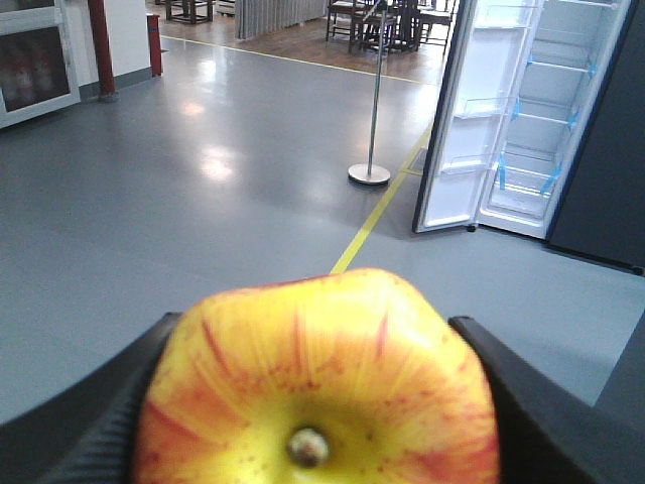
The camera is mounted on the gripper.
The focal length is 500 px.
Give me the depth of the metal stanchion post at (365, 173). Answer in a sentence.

The camera is 124.3 inches from the metal stanchion post at (365, 173).

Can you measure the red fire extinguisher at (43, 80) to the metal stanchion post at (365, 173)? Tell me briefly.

About 90.2 inches.

